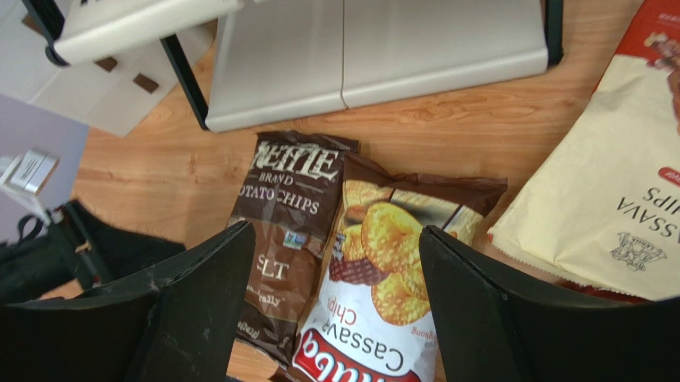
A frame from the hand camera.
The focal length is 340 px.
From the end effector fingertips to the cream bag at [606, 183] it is 0.246 m.
